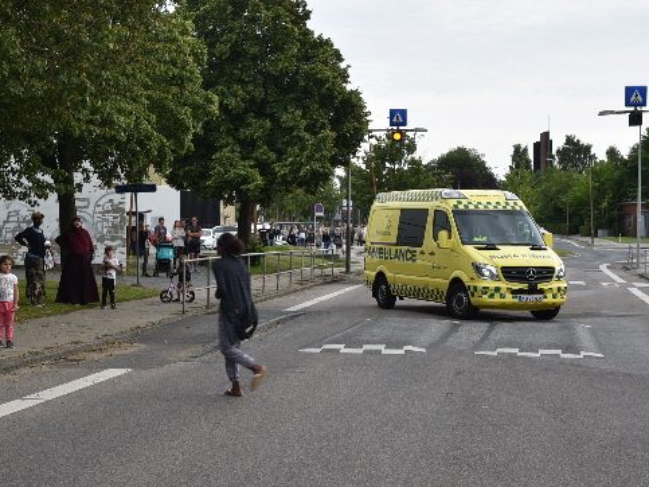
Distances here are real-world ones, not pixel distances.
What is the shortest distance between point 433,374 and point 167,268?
23694 mm

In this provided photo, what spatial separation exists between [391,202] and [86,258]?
6346 millimetres

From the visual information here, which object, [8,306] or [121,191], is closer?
[8,306]

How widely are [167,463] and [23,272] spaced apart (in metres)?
31.7

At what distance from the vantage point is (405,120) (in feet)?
124

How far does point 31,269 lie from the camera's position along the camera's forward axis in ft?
76.5

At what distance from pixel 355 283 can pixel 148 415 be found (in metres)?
27.5

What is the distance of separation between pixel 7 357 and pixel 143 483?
7.58 meters

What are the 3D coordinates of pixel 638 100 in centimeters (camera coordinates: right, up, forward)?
(960, 438, 3681)

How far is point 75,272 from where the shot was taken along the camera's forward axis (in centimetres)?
2353

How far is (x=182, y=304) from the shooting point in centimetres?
2321

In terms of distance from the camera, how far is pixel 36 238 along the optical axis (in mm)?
22437

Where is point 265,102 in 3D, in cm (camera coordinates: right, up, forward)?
(-239, 568, 4783)

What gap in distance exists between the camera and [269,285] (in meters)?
31.7

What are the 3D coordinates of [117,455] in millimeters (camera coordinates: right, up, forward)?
(-1396, -1429, 7925)

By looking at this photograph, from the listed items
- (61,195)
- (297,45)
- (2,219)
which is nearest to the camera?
(61,195)

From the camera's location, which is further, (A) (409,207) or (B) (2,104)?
(A) (409,207)

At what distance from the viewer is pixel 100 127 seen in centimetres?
2638

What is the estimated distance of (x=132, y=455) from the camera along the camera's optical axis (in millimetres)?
7915

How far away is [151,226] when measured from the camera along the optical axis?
54.7 metres

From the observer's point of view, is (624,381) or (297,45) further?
(297,45)

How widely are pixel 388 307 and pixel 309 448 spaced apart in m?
16.4

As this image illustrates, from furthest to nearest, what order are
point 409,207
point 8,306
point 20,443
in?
point 409,207 → point 8,306 → point 20,443
